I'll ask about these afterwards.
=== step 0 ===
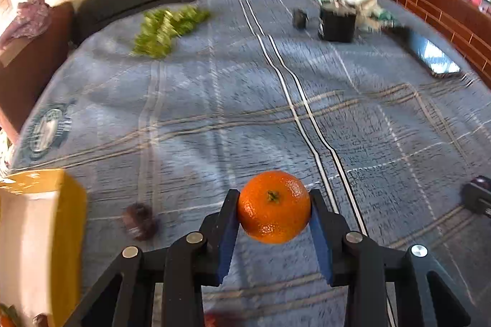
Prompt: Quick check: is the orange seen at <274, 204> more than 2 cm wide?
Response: yep

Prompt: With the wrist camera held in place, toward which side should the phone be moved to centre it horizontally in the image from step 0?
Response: left

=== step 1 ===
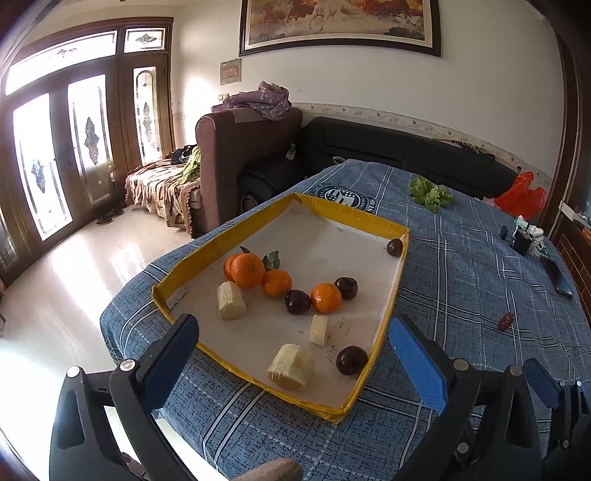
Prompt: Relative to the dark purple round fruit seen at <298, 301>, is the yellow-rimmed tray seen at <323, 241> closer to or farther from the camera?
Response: farther

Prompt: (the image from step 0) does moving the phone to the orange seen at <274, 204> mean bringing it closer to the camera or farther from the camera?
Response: closer

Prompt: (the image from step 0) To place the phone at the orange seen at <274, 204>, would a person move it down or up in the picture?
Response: down

